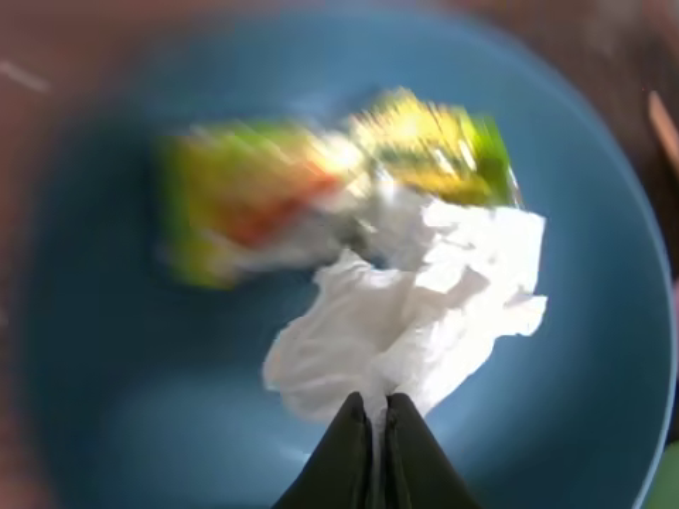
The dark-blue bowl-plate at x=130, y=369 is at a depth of 145 millimeters.
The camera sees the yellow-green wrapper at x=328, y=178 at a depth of 164 millimeters.
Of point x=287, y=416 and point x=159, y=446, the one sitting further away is point x=287, y=416.
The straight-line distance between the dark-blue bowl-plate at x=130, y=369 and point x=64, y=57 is 131 millimeters.
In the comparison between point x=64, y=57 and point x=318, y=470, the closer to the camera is point x=318, y=470.
